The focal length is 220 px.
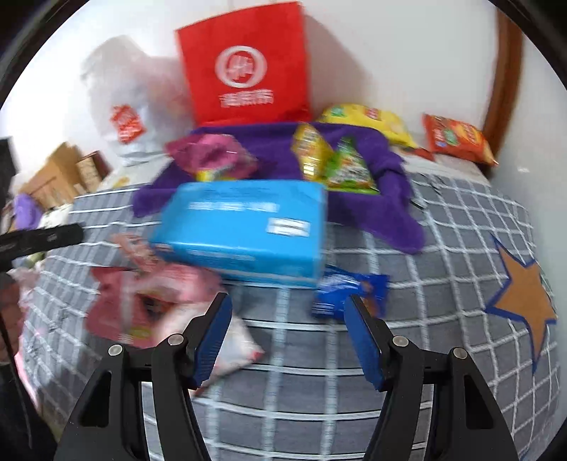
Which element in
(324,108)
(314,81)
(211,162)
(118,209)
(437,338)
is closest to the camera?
(437,338)

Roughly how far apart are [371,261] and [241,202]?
0.135 metres

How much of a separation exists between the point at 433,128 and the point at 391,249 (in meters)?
0.351

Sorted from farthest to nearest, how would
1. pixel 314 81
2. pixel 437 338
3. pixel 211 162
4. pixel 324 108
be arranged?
1. pixel 324 108
2. pixel 314 81
3. pixel 211 162
4. pixel 437 338

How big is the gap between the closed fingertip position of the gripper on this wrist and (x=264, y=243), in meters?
0.049

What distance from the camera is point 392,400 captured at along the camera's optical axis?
45 mm

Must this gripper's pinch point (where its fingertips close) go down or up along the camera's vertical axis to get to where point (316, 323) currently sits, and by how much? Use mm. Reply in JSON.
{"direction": "down", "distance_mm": 31}

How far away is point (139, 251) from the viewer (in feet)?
0.647

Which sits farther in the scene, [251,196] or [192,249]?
[251,196]

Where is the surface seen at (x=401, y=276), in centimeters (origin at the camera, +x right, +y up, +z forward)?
(11.0, -3.3, 19.0)

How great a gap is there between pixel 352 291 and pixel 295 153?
0.812ft

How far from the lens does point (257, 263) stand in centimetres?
16.5

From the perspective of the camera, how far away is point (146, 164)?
0.406m

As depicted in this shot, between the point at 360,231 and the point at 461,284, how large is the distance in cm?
12.9

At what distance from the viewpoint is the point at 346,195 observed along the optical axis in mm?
214

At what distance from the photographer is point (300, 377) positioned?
14.3cm

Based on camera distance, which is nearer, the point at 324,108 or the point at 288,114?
the point at 288,114

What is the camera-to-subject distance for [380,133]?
323 millimetres

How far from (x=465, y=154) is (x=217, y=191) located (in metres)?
0.493

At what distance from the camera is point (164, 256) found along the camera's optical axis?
7.07 inches

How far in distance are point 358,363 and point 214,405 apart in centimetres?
11.5

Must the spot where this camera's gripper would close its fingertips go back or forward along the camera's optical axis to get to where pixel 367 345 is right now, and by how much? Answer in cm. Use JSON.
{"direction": "back", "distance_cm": 5.2}

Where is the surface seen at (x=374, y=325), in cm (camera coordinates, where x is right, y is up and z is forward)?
(3.7, -3.5, 8.2)

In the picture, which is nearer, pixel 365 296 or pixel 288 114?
pixel 365 296

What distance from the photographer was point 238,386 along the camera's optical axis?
0.135 meters

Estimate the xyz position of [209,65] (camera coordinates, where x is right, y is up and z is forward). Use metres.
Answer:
(-0.141, 0.319, 0.281)

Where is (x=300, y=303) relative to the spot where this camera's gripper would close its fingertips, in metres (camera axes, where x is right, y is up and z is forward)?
(0.010, -0.017, 0.056)
